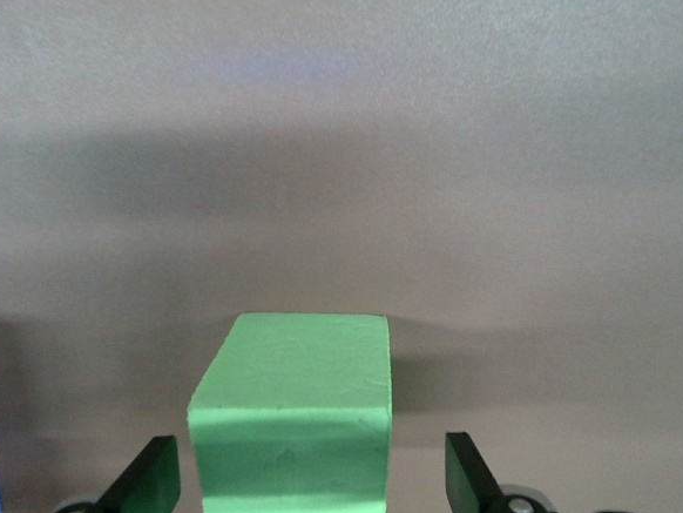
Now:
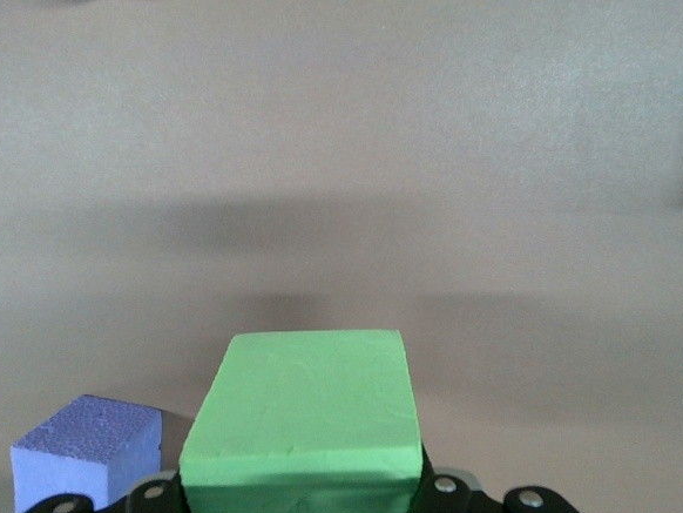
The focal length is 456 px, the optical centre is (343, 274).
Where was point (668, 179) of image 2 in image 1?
out of view
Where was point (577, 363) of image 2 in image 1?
[581, 120]
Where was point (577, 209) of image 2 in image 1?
out of view
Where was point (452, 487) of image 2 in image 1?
on the gripper
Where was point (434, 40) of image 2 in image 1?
out of view
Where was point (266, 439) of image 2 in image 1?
moved
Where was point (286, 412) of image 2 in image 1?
moved
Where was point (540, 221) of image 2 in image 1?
out of view
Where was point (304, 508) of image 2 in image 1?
moved
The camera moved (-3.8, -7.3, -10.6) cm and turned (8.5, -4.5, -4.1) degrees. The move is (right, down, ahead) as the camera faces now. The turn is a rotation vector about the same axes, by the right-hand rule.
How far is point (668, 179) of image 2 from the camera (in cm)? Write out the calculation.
Same point in image 1: out of view, so can't triangulate
Estimated depth ≈ 22.6 cm
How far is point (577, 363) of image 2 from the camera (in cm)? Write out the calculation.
Same point in image 1: (581, 120)
Lens distortion: small
Without the rotation = (581, 120) rotated by (-8.5, 4.5, 4.1) degrees = (627, 206)
Shift in y = 206 - 363 = -157 px
Pixels from centre = 206 - 274 = -68 px
Depth = (focal length × move down - pixels from centre × move ahead) / shift = (456 × (-7.3) - (-68) × (-10.6)) / (-157) = (-3328.8 - 720.8) / (-157) = -4049.6 / (-157) = 25.8 cm
